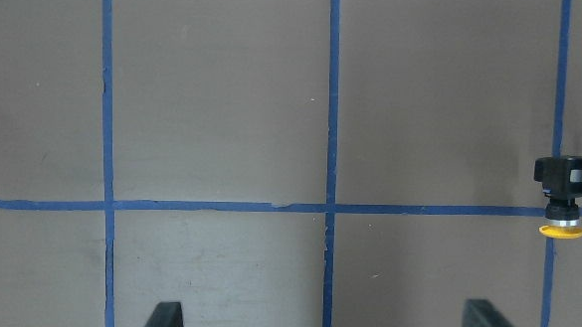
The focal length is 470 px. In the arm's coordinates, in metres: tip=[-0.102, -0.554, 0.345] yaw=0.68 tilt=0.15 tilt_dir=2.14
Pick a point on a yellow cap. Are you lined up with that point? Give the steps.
Yellow cap: pixel (562, 232)
Where the gripper would land: (301, 216)
Gap right in the picture ≈ 0.255 m
Gap up in the picture ≈ -0.014 m
Picture right, in the arm's axes = (cos(yaw), sin(yaw)) = (cos(0.68), sin(0.68)) = (0.778, 0.629)
Picture up, in the arm's axes = (-sin(yaw), cos(yaw)) = (-0.629, 0.778)
Move = gap right · picture right + gap up · picture up = 0.255 · (0.778, 0.629) + (-0.014) · (-0.629, 0.778) = (0.207, 0.150) m
Goal = tip + move = (-0.102, -0.554) + (0.207, 0.150) = (0.105, -0.404) m
Distance to move = √(0.207² + 0.150²) = 0.256 m
Lined up (within 0.02 m)? 0.256 ≥ 0.02, so no
